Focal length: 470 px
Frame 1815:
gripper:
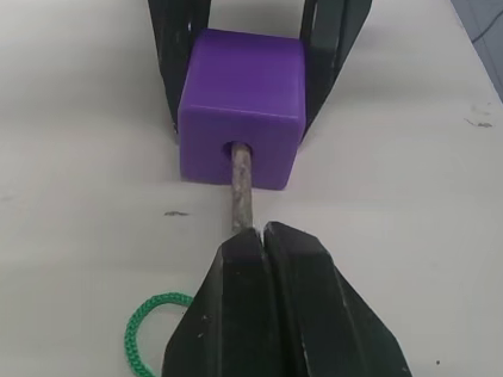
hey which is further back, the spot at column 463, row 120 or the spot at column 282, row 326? the spot at column 463, row 120
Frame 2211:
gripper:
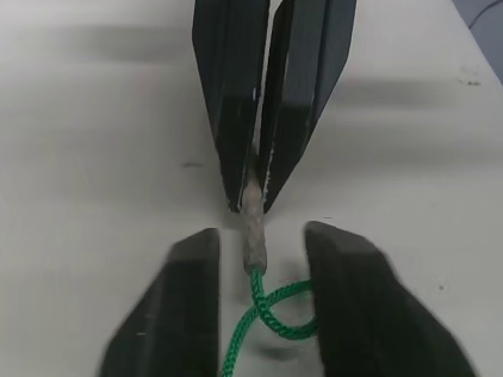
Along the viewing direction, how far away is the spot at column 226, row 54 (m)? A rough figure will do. 0.10m from the camera.
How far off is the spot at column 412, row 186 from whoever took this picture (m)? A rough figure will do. I'd estimate 0.13m.
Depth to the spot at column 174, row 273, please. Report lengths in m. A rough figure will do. It's about 0.08m away.
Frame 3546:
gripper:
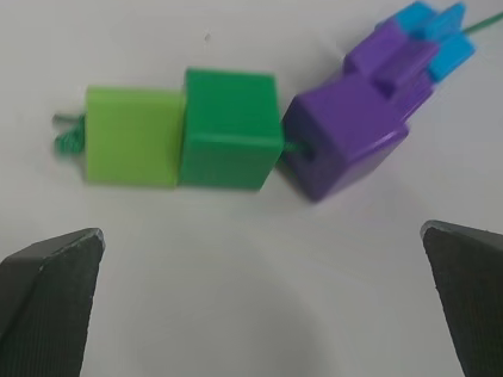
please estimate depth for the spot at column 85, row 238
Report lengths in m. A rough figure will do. Around 0.09m.
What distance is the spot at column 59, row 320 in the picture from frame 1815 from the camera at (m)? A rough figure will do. Looks like 0.10m.
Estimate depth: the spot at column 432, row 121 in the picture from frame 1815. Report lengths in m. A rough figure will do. About 0.15m from the camera.
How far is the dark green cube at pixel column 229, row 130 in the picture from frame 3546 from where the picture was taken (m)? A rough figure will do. Its depth is about 0.15m.
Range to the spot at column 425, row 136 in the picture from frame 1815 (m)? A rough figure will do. Depth: 0.15m.
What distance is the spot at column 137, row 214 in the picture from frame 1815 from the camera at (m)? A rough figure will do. About 0.12m from the camera.
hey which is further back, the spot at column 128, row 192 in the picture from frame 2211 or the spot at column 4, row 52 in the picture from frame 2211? I'd go with the spot at column 4, row 52 in the picture from frame 2211.
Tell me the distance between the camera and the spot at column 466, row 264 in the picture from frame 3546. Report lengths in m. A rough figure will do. Close to 0.09m.
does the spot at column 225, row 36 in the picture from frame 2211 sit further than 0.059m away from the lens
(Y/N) Y
